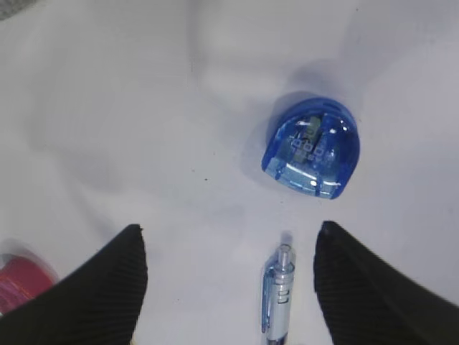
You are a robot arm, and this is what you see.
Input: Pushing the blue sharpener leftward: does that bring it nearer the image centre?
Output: yes
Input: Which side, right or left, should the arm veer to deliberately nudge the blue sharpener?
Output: right
